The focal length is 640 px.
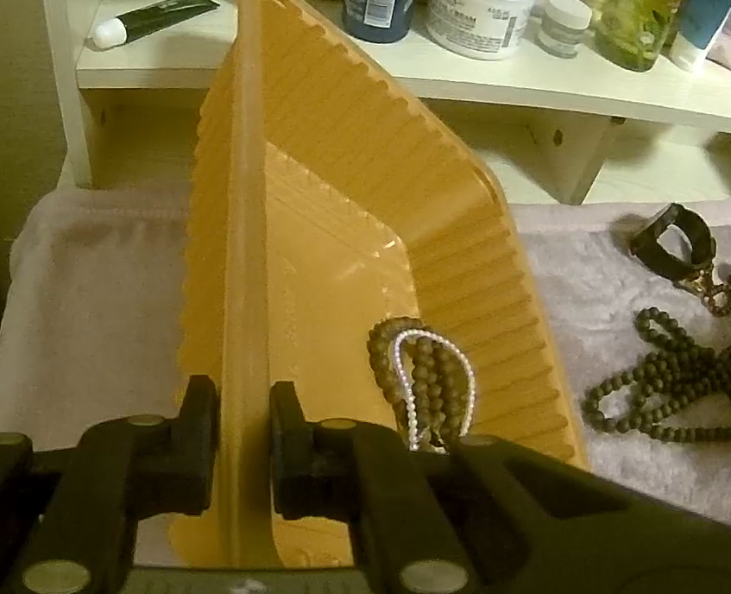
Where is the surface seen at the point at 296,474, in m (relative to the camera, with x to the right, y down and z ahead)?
(-0.010, 0.028, 0.097)

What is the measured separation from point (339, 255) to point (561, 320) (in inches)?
5.87

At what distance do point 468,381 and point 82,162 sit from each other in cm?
25.1

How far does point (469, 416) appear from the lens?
31.3 cm

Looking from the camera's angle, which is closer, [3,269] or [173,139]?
[173,139]

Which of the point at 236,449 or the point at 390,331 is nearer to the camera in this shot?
the point at 236,449

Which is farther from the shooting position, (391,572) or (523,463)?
(523,463)

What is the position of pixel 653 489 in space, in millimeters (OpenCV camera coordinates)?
(162, 107, 321)

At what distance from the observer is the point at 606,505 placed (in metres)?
0.079

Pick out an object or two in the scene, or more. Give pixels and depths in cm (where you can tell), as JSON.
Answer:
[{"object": "necklace", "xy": [686, 382]}, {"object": "shelf", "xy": [436, 78], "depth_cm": 34.7}, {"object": "towel", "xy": [652, 468], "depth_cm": 32.9}]

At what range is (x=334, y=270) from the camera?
1.029 ft

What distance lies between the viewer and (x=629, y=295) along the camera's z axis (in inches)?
15.93

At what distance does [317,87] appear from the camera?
0.297 m

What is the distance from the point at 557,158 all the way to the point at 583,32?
10.4 centimetres

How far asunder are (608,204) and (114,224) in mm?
345

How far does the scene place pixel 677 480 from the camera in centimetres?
32.7

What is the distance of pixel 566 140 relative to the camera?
0.445 meters

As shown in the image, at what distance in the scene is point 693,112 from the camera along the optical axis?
38.8 centimetres
